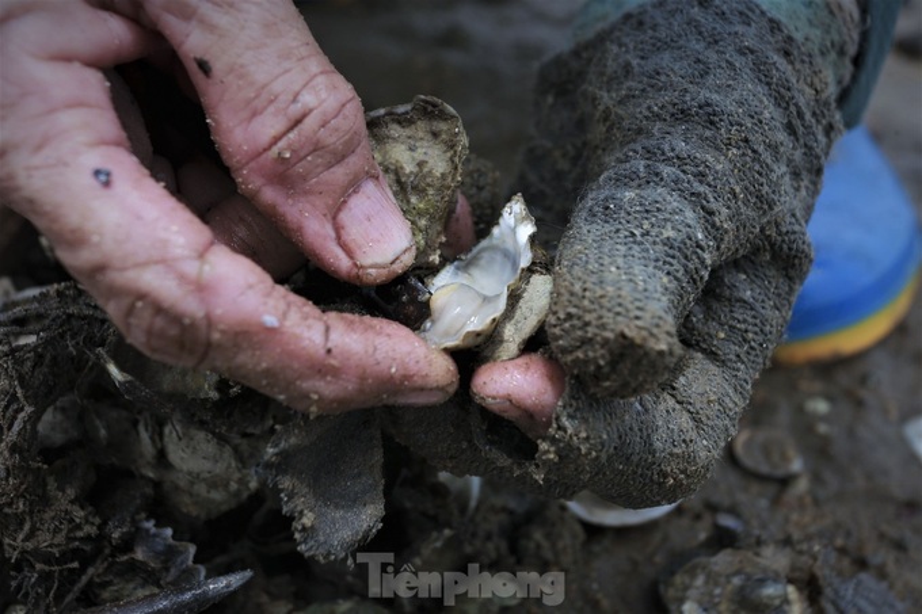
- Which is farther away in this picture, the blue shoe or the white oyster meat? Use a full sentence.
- Looking at the blue shoe and the white oyster meat, the one further back is the blue shoe.
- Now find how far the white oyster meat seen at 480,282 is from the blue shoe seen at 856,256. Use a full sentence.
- The distance from the blue shoe seen at 856,256 to the white oyster meat seen at 480,282 is 192 mm.
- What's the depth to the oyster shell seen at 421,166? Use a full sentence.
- The oyster shell seen at 421,166 is at a depth of 230 mm.
